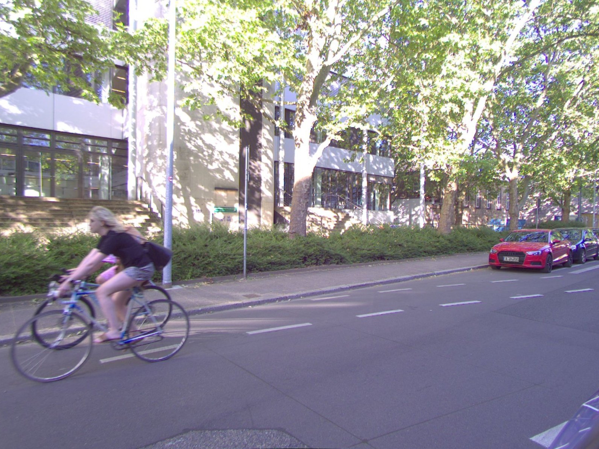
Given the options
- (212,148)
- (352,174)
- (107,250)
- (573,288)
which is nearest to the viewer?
(107,250)

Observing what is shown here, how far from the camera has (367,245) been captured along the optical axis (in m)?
12.9

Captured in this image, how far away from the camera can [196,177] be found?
55.9ft

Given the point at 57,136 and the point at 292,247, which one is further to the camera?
the point at 57,136

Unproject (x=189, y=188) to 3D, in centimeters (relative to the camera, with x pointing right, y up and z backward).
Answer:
(-501, 159, -1681)

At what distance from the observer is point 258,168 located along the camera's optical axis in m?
19.2

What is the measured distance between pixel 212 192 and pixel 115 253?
46.7 ft

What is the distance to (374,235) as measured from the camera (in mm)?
14197

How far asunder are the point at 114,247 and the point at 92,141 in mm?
20860

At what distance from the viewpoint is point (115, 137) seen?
19.2 meters

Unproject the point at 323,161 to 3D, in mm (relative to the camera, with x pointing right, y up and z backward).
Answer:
(1828, 4751, -28834)

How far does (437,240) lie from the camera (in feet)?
52.0

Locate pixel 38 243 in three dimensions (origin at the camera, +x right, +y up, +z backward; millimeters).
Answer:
(-5323, -374, -7534)

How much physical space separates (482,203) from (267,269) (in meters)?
50.5

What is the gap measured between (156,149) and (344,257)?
994 centimetres

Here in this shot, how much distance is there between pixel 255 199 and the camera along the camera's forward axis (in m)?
19.2

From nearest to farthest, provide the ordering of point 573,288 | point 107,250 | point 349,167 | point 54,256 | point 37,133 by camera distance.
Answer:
point 107,250, point 54,256, point 573,288, point 37,133, point 349,167

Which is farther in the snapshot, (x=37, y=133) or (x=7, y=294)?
(x=37, y=133)

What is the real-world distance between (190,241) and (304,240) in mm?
3296

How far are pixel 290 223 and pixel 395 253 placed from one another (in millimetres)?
4524

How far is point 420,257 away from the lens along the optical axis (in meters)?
14.6

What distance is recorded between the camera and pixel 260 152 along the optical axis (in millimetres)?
19325

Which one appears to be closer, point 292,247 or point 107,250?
point 107,250
